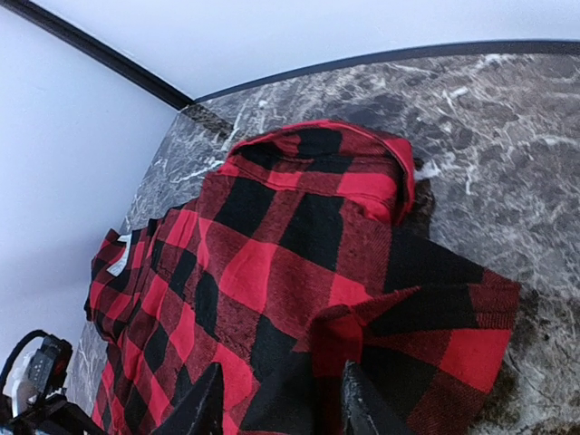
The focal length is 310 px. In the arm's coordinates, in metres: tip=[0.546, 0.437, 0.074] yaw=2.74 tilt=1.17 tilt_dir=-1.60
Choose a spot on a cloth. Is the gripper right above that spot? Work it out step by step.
Cloth: pixel (283, 276)
Going straight down, the gripper lands at: (299, 376)
Error right in the picture: about -0.030 m
Error up in the picture: about 0.055 m
Picture right, in the arm's axes = (cos(yaw), sin(yaw)) = (cos(2.74), sin(2.74)) = (-0.920, 0.391)
Picture up, in the arm's axes = (-sin(yaw), cos(yaw)) = (-0.391, -0.920)
Move = error right * picture right + error up * picture up = -0.030 * (-0.920, 0.391) + 0.055 * (-0.391, -0.920) = (0.006, -0.062) m
Target = tip + move = (0.546, 0.437) + (0.006, -0.062) = (0.552, 0.375) m
Distance to move = sqrt(0.006^2 + (-0.062)^2) = 0.062 m
Lined up (within 0.02 m)? 0.062 >= 0.02, so no
